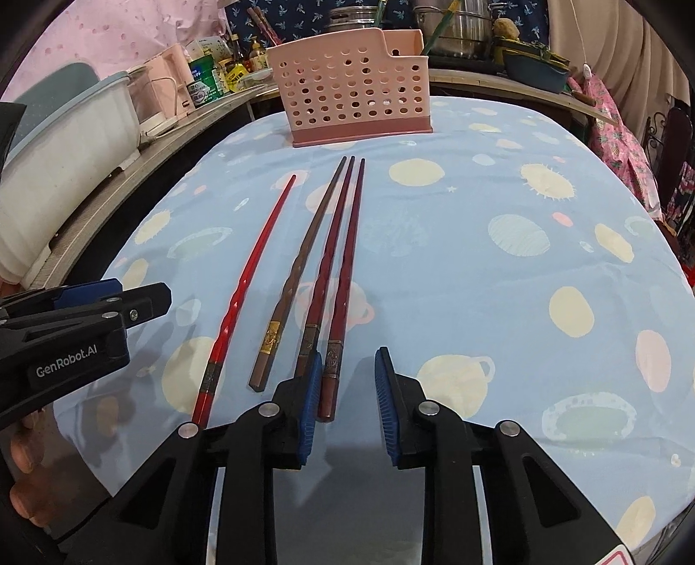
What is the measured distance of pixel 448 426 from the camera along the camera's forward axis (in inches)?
2.64

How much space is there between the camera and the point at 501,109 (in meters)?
0.357

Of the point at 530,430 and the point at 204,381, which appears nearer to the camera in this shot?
the point at 530,430

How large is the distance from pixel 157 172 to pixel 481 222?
475 millimetres

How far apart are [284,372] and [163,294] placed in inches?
3.26

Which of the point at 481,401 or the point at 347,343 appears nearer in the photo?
the point at 481,401

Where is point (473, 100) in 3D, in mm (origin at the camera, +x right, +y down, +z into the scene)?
(252, -391, 402)

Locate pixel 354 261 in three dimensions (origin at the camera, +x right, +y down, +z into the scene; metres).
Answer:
(0.003, -0.019, 0.171)

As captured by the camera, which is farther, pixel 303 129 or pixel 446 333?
pixel 303 129

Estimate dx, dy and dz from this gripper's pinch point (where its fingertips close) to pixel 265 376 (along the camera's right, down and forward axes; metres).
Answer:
(-0.045, 0.007, 0.001)

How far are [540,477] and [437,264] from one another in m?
0.132

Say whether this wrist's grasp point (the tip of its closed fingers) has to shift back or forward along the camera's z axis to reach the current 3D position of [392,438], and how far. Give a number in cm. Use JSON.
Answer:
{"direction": "back", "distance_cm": 5.7}

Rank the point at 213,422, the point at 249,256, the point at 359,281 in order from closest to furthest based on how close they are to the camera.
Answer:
1. the point at 213,422
2. the point at 359,281
3. the point at 249,256

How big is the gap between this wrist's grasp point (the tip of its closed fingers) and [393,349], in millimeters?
22

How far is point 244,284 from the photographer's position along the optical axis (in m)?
0.174

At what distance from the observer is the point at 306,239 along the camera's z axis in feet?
0.618

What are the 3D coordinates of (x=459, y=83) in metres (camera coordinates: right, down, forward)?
(0.277, -0.524, 0.481)

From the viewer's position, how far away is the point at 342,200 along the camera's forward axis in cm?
21.2

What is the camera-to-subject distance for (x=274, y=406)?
0.077m

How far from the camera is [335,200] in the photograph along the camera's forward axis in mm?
216

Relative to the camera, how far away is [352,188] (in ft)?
0.734

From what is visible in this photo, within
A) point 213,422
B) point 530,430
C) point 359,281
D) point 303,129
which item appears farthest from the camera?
point 303,129

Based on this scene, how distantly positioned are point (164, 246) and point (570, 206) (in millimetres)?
400

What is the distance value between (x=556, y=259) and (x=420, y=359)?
0.401ft

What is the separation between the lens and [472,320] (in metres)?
0.132

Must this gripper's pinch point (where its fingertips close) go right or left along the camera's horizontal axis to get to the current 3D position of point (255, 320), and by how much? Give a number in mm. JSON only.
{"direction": "left", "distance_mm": 58}

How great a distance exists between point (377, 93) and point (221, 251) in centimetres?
24.5
